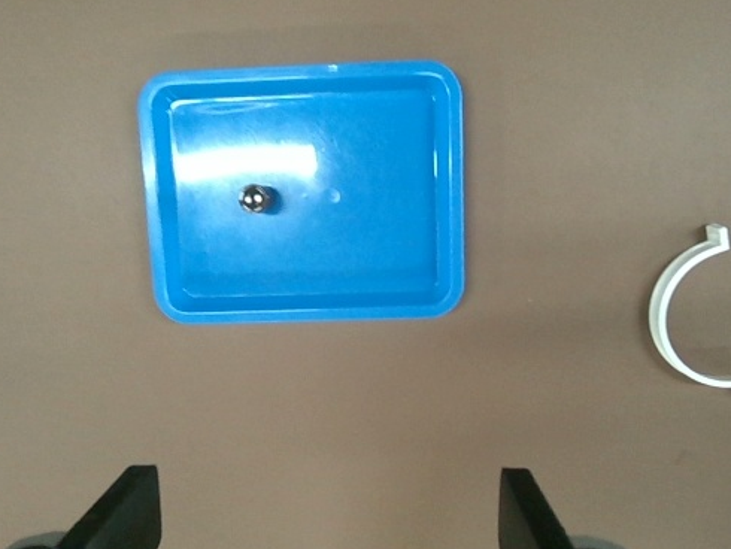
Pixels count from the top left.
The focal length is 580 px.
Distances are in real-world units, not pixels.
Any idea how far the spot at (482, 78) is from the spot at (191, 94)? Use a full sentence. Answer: In the real scene, the spot at (482, 78) and the spot at (191, 94) are separated by 308 millimeters, point to point.
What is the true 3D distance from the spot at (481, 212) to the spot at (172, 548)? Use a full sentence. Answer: The Euclidean distance from the spot at (481, 212) to the spot at (172, 548) measures 544 millimeters.
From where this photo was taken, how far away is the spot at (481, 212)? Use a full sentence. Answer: The spot at (481, 212) has a depth from the camera of 633 millimeters.
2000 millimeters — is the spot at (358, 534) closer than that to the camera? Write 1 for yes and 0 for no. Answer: 1
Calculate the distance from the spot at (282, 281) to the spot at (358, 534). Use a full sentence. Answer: The estimated distance from the spot at (358, 534) to the spot at (282, 281) is 320 millimeters.
